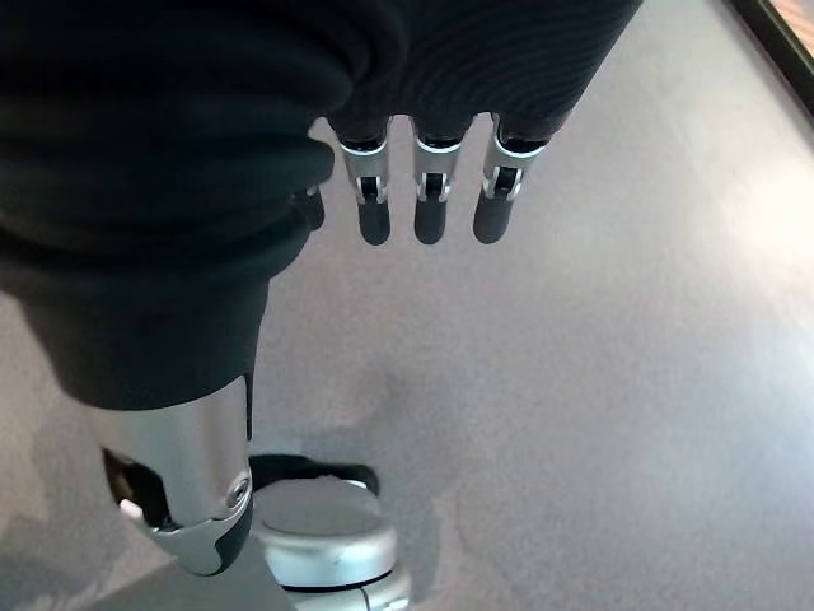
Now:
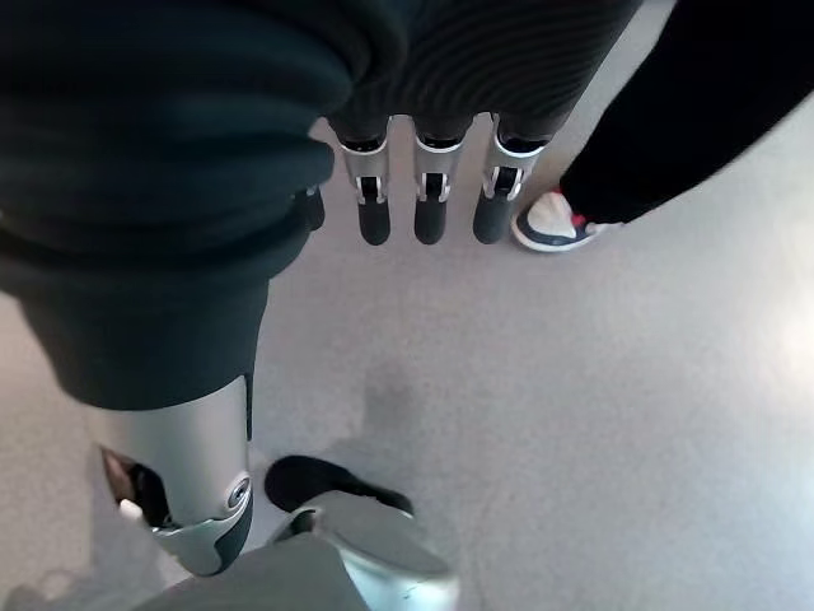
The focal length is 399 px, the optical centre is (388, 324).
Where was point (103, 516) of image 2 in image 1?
[73, 562]
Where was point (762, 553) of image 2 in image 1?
[711, 429]
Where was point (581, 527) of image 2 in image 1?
[539, 448]
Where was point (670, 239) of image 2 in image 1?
[570, 157]
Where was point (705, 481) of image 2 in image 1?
[644, 377]
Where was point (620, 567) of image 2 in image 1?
[581, 475]
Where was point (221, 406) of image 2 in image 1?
on the gripper
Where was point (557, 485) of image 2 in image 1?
[509, 416]
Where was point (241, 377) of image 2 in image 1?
on the gripper
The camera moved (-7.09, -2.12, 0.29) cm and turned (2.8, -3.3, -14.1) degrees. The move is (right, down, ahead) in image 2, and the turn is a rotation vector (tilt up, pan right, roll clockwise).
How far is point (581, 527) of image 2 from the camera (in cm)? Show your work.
Match in image 1: (539, 448)
Lens distortion: small
Corrected for the turn = (539, 448) rotated by (-2.8, 3.3, 14.1) degrees = (530, 510)
Disparity in x = 530 - 581 = -51 px
Pixels from centre = 530 - 388 = 142 px
Depth = (focal length × move right - pixels from centre × move ahead) / disparity = (399 × (-7.09) - 142 × 0.29) / (-51) = (-2828.91 - 41.18) / (-51) = -2870.09 / (-51) = 56.3 cm
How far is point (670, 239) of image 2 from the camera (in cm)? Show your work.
Match in image 1: (570, 157)
Lens distortion: small
Corrected for the turn = (570, 157) rotated by (-2.8, 3.3, 14.1) degrees = (629, 227)
Disparity in x = 629 - 670 = -41 px
Pixels from centre = 629 - 388 = 241 px
Depth = (focal length × move right - pixels from centre × move ahead) / disparity = (399 × (-7.09) - 241 × 0.29) / (-41) = (-2828.91 - 69.89) / (-41) = -2898.8 / (-41) = 70.7 cm
